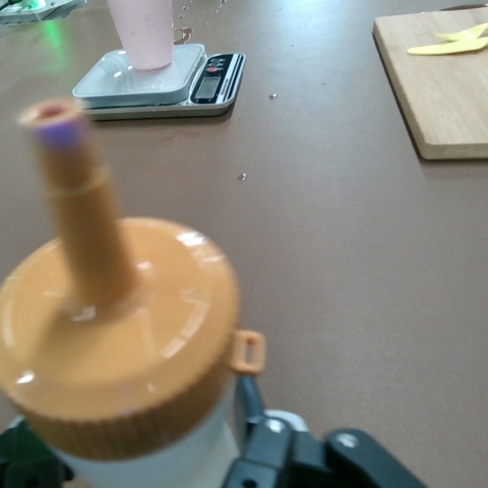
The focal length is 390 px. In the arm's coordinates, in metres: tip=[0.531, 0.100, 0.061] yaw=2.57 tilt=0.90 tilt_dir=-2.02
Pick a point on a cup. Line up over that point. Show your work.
Cup: pixel (143, 20)
Going straight down, the gripper lands at: (168, 388)
Error right in the picture: about -0.034 m
Error up in the picture: about 0.415 m
Picture right, in the arm's axes = (cos(yaw), sin(yaw)) = (cos(2.57), sin(2.57)) = (-0.841, 0.541)
Picture up, in the arm's axes = (-sin(yaw), cos(yaw)) = (-0.541, -0.841)
Move = error right * picture right + error up * picture up = -0.034 * (-0.841, 0.541) + 0.415 * (-0.541, -0.841) = (-0.196, -0.367) m
New position = tip + move = (0.531, 0.100) + (-0.196, -0.367) = (0.335, -0.267) m
Distance to move = sqrt((-0.196)^2 + (-0.367)^2) = 0.416 m
Lined up before the move (within 0.02 m)? 0.416 >= 0.02, so no
